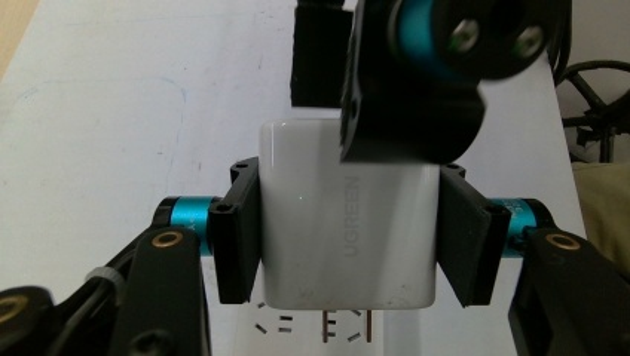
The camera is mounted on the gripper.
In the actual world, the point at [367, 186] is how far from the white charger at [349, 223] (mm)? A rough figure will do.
10 mm
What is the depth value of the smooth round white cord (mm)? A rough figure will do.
There isn't a smooth round white cord in this view.
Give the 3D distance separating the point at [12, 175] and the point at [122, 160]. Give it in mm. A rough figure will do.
101 mm
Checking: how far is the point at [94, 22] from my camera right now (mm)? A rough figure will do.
329 mm
